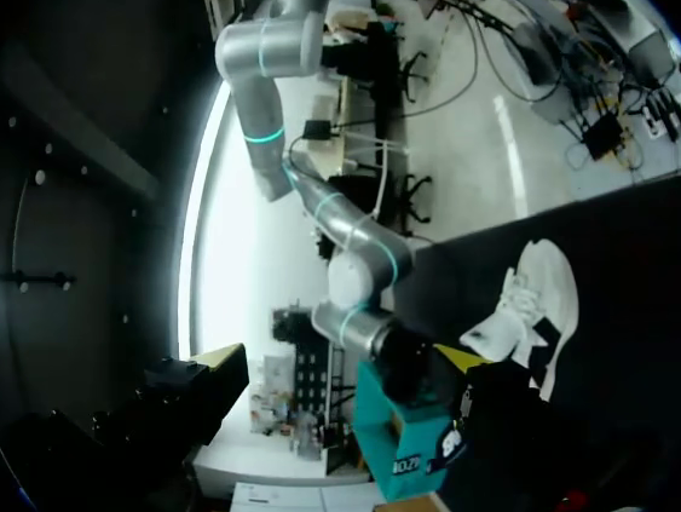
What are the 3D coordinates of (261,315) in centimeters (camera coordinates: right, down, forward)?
(-98.6, 74.6, 304.6)

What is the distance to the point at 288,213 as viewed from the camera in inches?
125.91

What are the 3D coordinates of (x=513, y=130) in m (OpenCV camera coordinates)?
(1.009, -0.732, 1.105)

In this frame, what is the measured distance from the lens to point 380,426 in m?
0.788

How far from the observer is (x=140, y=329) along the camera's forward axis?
242.8 centimetres

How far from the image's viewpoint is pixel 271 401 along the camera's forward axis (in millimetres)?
2968

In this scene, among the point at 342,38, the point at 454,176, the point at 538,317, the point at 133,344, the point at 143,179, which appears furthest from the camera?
the point at 342,38

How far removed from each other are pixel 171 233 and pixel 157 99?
1830 mm

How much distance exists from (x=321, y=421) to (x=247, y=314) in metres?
1.656

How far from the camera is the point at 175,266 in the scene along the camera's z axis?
2.438 meters

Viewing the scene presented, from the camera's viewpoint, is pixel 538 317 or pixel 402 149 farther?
pixel 402 149

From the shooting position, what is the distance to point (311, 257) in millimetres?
3189

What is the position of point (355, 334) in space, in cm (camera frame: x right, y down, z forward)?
(2.6, 14.0, 44.1)

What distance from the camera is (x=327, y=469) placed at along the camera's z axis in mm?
2647

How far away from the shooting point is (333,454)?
2.746 metres

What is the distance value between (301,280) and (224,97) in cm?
284.4

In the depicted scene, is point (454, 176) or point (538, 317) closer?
point (538, 317)

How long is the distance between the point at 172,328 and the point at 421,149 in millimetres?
3327

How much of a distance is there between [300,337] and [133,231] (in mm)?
2426

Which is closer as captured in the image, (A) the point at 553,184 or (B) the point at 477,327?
(B) the point at 477,327

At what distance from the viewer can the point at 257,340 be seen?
3.010 meters

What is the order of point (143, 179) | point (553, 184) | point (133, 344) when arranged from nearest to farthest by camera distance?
point (553, 184) → point (143, 179) → point (133, 344)

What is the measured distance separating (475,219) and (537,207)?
1.809ft
